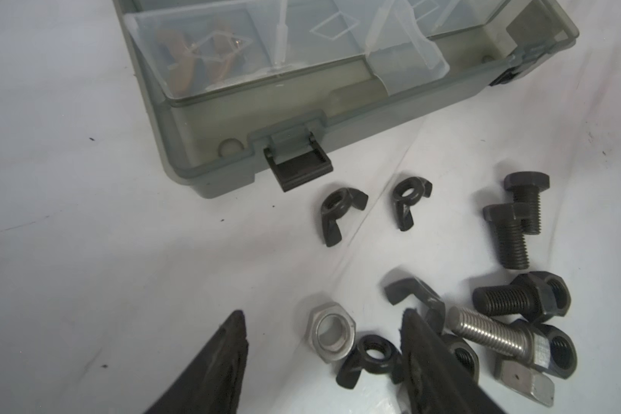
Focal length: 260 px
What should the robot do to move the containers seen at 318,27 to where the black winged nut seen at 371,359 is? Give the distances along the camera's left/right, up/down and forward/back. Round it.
right: 3 centimetres, then down: 17 centimetres, then back: 3 centimetres
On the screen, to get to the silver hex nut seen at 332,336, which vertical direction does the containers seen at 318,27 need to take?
down
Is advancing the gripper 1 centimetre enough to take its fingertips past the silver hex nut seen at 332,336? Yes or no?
no
